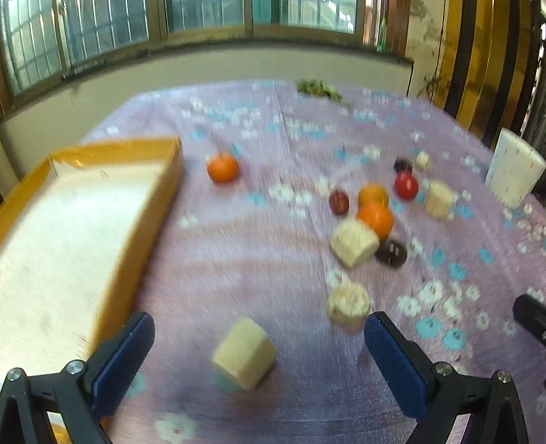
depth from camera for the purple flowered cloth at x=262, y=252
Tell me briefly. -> The camera is 206 millimeters from the purple flowered cloth at x=262, y=252.
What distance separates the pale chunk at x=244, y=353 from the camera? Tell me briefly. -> Close to 121 millimeters.
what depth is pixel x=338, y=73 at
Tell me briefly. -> It's roughly 1152 millimeters from the lens.
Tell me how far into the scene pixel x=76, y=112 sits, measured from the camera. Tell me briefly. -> Around 1062 millimeters.
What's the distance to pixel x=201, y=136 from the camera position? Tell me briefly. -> 365 millimeters, roughly.
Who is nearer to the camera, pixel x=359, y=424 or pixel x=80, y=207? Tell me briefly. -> Pixel x=359, y=424 is nearer the lens.
